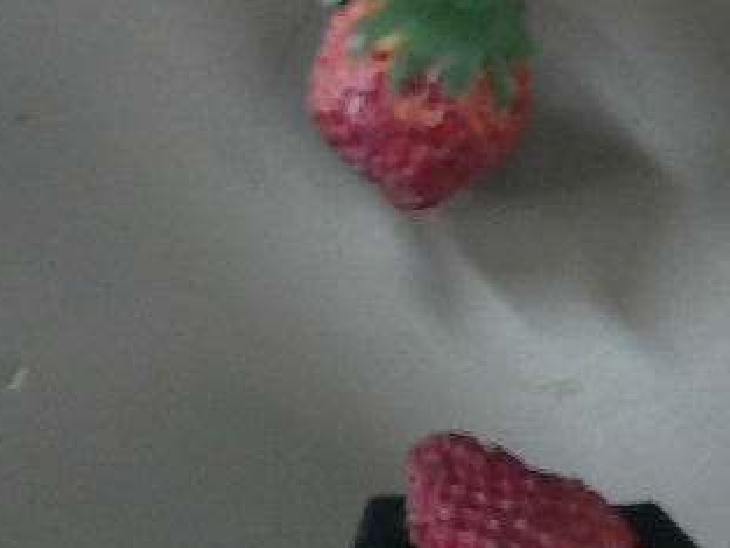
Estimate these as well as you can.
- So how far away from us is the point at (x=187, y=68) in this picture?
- It's 17.2 centimeters away.
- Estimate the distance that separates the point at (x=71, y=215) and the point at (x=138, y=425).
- Close to 4.2 centimeters.
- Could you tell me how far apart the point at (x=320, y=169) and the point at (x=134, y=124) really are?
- Looks like 3.1 centimeters.
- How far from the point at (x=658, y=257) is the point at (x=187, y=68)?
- Close to 8.1 centimeters.
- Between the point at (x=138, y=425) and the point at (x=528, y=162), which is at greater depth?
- The point at (x=138, y=425), it's more distant.
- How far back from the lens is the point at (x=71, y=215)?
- The camera is 18.7 centimeters from the point at (x=71, y=215).
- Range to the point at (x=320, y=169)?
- I'd estimate 17.6 centimeters.
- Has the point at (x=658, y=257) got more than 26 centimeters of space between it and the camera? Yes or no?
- No.
